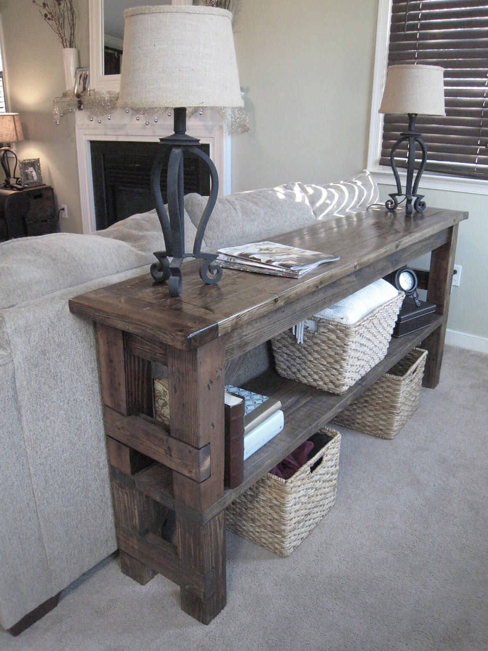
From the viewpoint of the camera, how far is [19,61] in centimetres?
453

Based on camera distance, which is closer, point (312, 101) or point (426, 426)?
point (426, 426)

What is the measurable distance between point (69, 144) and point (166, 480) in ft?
12.5

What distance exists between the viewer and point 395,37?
279cm

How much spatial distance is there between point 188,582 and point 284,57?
2.89m

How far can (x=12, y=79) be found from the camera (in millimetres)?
4664

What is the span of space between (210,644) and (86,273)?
94 centimetres

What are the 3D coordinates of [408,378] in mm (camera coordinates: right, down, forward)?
(636, 204, 2094)

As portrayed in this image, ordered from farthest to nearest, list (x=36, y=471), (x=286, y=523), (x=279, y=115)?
(x=279, y=115) → (x=286, y=523) → (x=36, y=471)

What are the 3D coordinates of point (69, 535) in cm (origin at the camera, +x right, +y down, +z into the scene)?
(-44, 52, 136)

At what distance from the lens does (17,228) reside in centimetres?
433

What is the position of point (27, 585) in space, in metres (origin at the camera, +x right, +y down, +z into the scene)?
(-0.51, 0.61, 1.28)

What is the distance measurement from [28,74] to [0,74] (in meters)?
0.40

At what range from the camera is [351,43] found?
2.92 m

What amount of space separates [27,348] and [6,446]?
214 mm

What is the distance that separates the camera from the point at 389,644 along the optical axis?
1.28 m

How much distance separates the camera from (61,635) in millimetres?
1305

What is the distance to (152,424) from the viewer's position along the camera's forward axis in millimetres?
1256

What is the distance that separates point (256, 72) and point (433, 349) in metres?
2.00

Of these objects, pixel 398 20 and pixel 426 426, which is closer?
pixel 426 426

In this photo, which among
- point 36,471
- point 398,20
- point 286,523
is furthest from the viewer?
point 398,20

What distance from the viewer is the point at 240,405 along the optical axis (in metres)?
1.24

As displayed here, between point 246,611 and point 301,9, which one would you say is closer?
point 246,611
